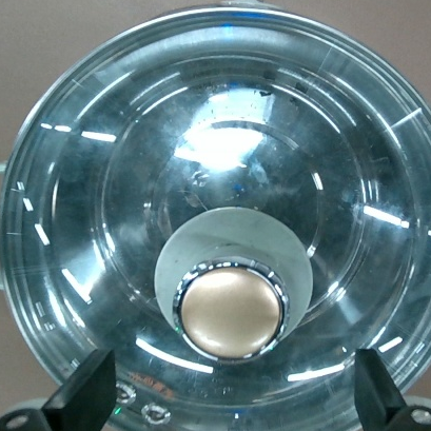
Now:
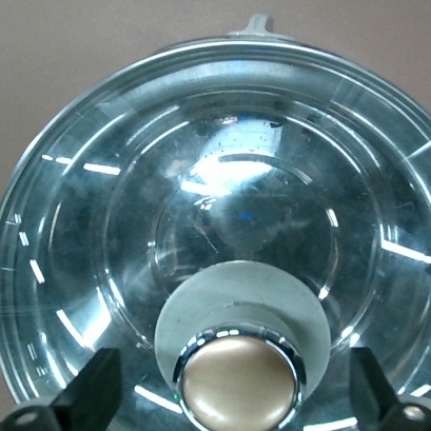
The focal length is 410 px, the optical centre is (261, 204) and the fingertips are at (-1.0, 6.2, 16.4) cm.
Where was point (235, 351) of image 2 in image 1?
[228, 282]
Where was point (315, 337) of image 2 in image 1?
[298, 276]
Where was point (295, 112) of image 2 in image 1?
[284, 81]
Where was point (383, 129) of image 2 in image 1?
[368, 97]
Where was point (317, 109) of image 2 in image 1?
[305, 78]
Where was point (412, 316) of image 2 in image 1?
[387, 276]
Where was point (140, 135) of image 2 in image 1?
[135, 102]
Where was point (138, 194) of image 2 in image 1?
[134, 159]
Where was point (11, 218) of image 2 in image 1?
[15, 185]
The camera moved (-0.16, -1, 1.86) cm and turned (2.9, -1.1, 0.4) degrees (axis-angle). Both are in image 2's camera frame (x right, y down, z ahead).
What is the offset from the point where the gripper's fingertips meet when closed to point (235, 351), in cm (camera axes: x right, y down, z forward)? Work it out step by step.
Same point in image 1: (228, 282)
Lens distortion: small
Without the rotation = (228, 282) rotated by (-2.9, 1.1, -0.4) degrees = (236, 304)
Shift in y = 304 − 351 = -47 px
Pixels from centre = 304 − 204 = 100 px
Depth = (focal length × move down − pixels from centre × move ahead) ÷ shift = (410 × (-1) − 100 × 1.86) ÷ (-47) = (-410 − 186) ÷ (-47) = -596 ÷ (-47) = 12.7 cm
Right of the camera = (x − centre x) × depth ÷ focal length = (235 − 261) × 12.7 ÷ 410 = -0.8 cm
Down from the camera = (y − centre y) × depth ÷ focal length = (351 − 204) × 12.7 ÷ 410 = 4.6 cm
Offset = (right, down, depth) − fingertips = (-0.8, 4.6, 12.7) − (-1.0, 6.2, 16.4) = (0.2, -1.6, -3.7) cm
Would the fingertips close on that exact spot? no
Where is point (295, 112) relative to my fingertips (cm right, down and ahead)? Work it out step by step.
Same point in image 1: (284, 81)
Lens distortion: small
Without the rotation = (284, 81) rotated by (-2.9, 1.1, -0.4) degrees = (291, 103)
Shift in y = 103 − 112 = -9 px, too small to triangulate
Estimated depth ≈ 18.6 cm
Right of the camera = (x − centre x) × depth ÷ focal length = (295 − 261) × 18.6 ÷ 410 = 1.5 cm
Down from the camera = (y − centre y) × depth ÷ focal length = (112 − 204) × 18.6 ÷ 410 = -4.2 cm
Offset = (right, down, depth) − fingertips = (1.5, -4.2, 18.6) − (-1.0, 6.2, 16.4) = (2.5, -10.4, 2.2) cm
Would the fingertips close on that exact spot? no
